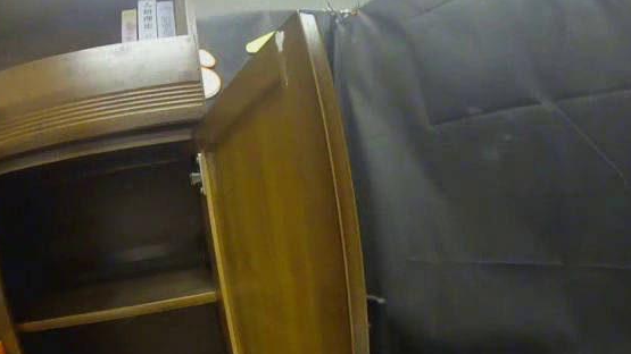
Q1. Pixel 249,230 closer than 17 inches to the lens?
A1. Yes.

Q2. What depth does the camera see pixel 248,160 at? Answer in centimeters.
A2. It's roughly 26.9 centimeters from the lens.

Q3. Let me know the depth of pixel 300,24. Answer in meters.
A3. Around 0.184 meters.

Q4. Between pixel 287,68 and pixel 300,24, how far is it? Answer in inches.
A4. About 1.2 inches, straight-line.

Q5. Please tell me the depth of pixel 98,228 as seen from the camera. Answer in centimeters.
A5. 64.8 centimeters from the camera.

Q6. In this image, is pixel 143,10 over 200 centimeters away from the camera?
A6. No.

